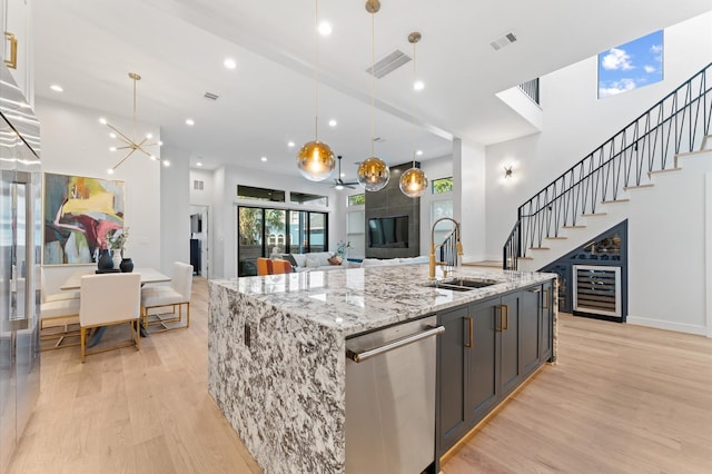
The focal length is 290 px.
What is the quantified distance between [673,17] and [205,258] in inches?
437

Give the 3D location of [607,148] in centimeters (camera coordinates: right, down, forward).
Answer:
(464, -163, 541)

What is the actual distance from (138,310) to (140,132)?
3795 mm

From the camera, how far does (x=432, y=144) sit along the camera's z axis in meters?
7.08

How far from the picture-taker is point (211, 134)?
20.2 feet

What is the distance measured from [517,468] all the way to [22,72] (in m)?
3.92

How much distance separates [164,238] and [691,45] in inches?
407

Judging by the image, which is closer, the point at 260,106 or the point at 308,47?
the point at 308,47

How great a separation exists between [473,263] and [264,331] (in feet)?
18.9

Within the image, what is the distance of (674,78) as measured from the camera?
4.83m

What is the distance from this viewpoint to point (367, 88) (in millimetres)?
4285

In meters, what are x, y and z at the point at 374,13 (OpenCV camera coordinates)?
(0.18, -2.15, 2.83)

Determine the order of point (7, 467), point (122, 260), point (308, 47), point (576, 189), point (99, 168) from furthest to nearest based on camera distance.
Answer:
point (576, 189), point (99, 168), point (122, 260), point (308, 47), point (7, 467)

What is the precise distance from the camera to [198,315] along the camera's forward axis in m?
4.85

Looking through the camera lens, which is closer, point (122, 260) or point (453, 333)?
point (453, 333)

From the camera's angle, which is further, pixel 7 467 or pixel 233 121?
pixel 233 121

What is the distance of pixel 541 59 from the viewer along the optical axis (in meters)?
3.64

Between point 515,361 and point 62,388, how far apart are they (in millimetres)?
3710

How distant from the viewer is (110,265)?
12.3 ft

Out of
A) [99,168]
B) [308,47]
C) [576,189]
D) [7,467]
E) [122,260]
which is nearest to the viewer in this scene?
[7,467]

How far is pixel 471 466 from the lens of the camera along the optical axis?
166 centimetres

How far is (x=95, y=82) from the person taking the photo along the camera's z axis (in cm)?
411

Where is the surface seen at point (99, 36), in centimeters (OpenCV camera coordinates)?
(-277, -217, 318)
